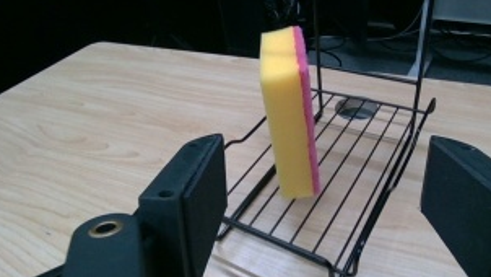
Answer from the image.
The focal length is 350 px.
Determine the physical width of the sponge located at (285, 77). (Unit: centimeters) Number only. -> 2.8
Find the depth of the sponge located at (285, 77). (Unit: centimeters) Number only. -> 20.9
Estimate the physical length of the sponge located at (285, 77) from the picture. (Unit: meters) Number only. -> 0.123
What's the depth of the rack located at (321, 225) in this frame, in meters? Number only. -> 0.299
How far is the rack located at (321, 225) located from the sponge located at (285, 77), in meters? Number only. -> 0.143
